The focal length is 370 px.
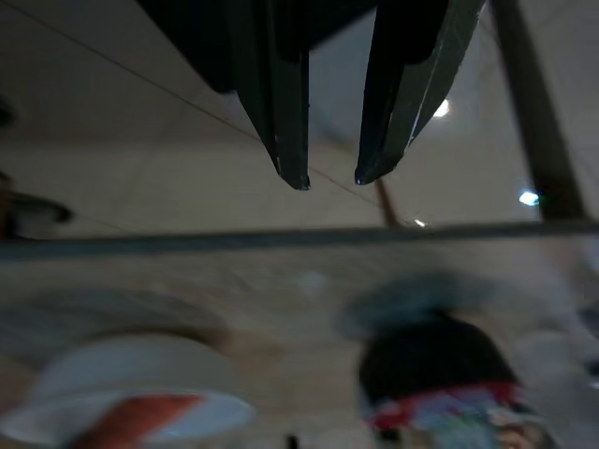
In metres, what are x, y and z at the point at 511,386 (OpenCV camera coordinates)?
(0.142, 0.104, 0.246)

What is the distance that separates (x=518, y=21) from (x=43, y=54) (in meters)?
0.973

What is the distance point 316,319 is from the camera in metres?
0.261

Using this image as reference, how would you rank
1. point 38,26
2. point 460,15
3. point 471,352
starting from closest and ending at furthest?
point 460,15, point 471,352, point 38,26

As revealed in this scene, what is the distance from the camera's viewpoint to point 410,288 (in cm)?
23.9

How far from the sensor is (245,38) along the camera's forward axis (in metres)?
0.067

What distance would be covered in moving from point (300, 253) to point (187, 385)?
118mm

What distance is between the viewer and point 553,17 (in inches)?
34.61

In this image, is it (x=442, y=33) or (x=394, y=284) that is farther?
(x=394, y=284)

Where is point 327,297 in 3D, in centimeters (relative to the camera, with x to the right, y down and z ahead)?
(1.8, 4.3, 23.7)

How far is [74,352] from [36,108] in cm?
96.4

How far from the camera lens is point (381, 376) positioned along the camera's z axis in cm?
26.4

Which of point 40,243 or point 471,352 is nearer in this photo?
point 40,243

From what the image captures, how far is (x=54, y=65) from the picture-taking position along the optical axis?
0.867m

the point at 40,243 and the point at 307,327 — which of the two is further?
the point at 307,327

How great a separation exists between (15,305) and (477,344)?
289mm

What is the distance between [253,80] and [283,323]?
21.0 cm

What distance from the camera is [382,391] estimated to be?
0.845ft

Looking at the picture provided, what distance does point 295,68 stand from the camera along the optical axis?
6.9 centimetres

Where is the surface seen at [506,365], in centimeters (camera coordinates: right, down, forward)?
(14.7, 9.5, 26.0)

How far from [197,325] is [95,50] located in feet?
2.842

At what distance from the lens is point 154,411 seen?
274 millimetres

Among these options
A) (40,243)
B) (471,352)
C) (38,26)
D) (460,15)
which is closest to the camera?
(460,15)
